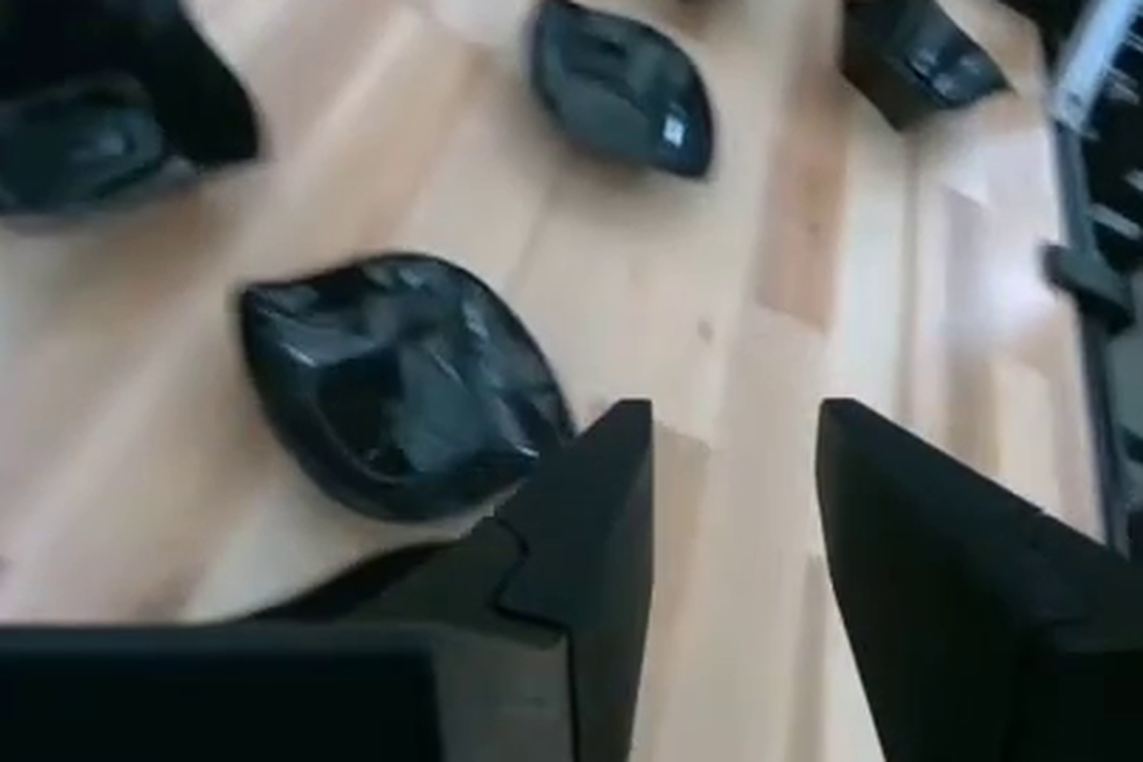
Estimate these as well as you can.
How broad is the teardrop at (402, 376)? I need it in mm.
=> 81
